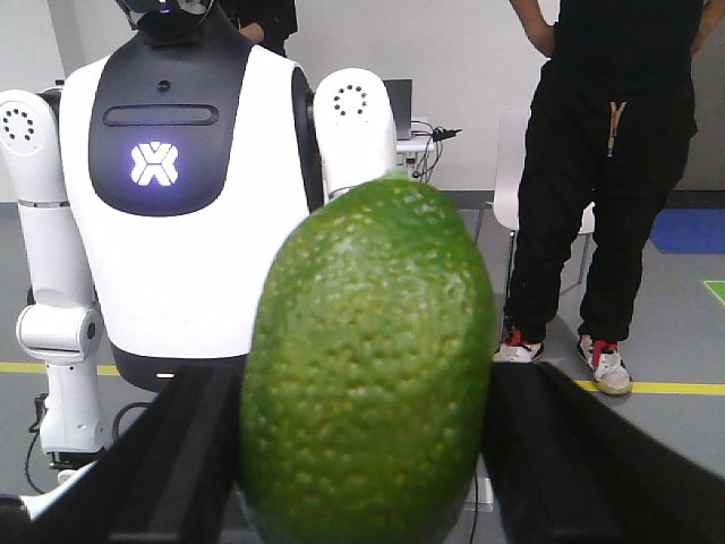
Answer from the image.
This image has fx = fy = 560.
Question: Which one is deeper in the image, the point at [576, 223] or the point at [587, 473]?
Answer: point at [576, 223]

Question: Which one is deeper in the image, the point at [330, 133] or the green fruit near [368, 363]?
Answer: point at [330, 133]

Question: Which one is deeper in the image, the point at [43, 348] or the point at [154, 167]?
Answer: point at [43, 348]

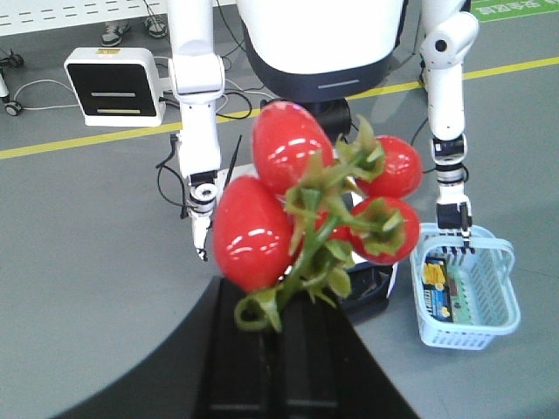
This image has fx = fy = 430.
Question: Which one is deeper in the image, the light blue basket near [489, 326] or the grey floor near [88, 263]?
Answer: grey floor

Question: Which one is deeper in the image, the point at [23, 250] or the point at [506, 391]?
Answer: point at [23, 250]

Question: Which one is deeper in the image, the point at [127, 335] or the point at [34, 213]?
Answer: point at [34, 213]

